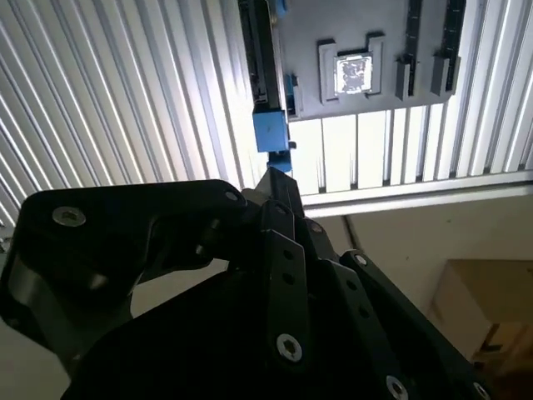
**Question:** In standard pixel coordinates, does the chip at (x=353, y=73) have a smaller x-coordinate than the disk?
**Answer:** No

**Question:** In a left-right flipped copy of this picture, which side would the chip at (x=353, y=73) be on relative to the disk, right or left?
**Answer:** Left

